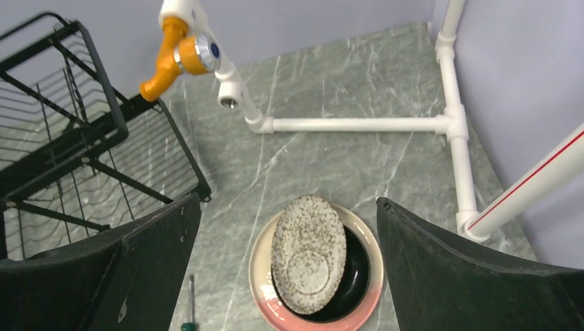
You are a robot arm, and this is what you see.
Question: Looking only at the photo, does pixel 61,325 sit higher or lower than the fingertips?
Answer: lower

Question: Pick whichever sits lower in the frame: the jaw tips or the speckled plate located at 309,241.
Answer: the speckled plate located at 309,241

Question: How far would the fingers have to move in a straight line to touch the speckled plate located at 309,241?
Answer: 33.4 centimetres

